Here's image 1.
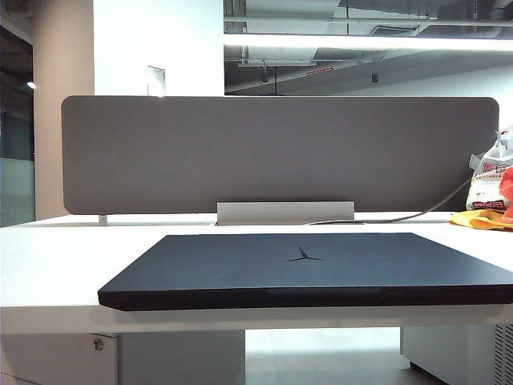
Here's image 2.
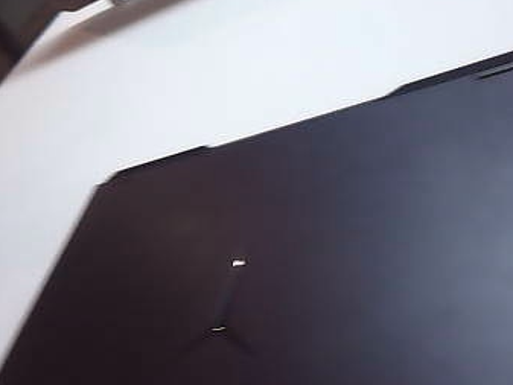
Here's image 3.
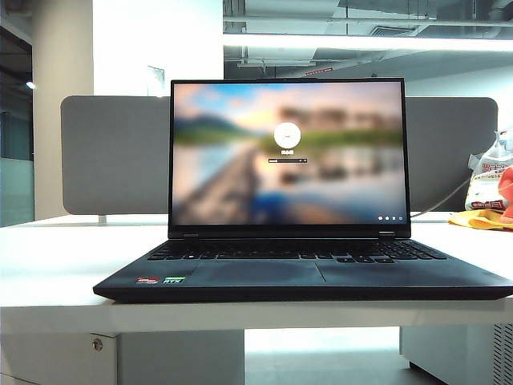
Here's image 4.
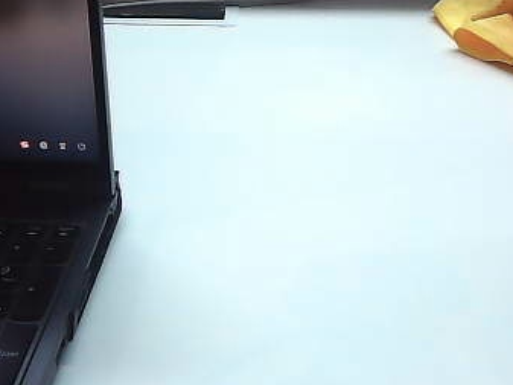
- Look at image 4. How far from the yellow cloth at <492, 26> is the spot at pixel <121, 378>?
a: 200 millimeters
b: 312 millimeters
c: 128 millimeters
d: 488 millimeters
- d
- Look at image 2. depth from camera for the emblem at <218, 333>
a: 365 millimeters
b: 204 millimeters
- a
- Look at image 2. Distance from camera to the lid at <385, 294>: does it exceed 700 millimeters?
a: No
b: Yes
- a
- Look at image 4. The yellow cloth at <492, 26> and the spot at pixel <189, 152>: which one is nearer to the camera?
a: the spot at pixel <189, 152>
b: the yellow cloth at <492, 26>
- a
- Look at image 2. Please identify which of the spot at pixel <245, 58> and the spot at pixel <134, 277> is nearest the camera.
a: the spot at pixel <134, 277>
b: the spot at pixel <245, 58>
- a
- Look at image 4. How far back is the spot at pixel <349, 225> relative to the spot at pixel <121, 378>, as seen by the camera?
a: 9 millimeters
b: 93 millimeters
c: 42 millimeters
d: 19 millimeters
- b
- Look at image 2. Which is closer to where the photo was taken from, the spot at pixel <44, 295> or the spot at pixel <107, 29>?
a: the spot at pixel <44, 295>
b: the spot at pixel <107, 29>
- a
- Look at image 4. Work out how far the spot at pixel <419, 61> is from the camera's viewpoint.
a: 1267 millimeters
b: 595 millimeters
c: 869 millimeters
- b
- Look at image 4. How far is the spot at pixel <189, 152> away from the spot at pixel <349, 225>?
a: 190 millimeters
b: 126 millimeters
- b
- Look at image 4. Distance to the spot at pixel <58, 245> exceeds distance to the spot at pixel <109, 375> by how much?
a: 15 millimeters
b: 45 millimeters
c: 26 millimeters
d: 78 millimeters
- b
